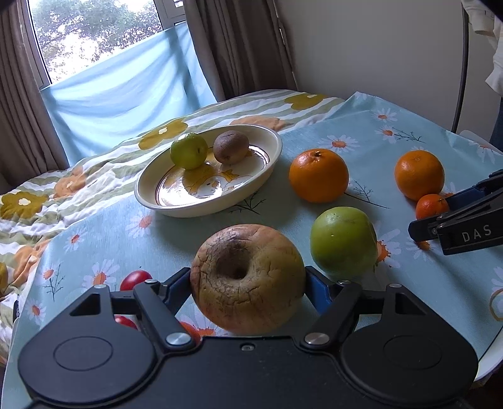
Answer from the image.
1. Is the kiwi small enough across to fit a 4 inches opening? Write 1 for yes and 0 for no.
1
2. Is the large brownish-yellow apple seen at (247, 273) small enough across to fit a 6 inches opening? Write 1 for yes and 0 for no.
1
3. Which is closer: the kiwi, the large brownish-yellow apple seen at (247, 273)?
large brownish-yellow apple
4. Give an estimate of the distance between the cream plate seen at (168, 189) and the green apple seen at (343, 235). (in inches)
9.5
